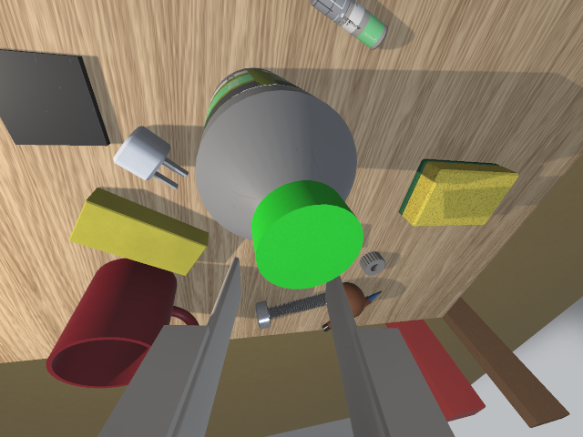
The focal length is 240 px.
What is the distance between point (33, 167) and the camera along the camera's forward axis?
6.56 inches

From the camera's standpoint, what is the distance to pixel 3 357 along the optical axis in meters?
0.261

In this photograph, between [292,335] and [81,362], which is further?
[292,335]

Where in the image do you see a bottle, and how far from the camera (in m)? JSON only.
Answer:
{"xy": [271, 157], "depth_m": 0.074}

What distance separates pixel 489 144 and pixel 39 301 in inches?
18.05

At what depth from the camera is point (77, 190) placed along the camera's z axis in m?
0.182

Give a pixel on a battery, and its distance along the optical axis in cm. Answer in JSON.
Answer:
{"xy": [353, 20], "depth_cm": 14.8}

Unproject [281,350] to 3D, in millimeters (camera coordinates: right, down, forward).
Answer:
(-97, 1219, 2266)

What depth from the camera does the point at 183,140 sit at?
178 mm

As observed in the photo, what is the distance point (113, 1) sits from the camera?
131 millimetres

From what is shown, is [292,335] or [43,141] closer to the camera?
[43,141]

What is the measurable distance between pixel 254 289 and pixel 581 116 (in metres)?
0.386

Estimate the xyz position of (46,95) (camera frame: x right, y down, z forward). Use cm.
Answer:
(-14.3, -7.2, 14.3)

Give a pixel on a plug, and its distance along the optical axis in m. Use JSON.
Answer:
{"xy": [147, 157], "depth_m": 0.149}

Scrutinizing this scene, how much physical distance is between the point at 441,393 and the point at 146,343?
130.5 cm

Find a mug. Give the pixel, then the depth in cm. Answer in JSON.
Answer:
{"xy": [116, 314], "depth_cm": 17.9}

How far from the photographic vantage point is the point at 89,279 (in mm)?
229

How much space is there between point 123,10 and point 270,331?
13.83 inches

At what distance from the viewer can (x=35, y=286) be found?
0.722 feet

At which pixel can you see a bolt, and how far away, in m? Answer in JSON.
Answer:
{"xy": [281, 309], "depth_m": 0.290}

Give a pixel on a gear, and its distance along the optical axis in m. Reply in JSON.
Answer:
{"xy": [371, 260], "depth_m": 0.286}

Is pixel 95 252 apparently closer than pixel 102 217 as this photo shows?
No

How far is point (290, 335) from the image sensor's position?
2156 mm
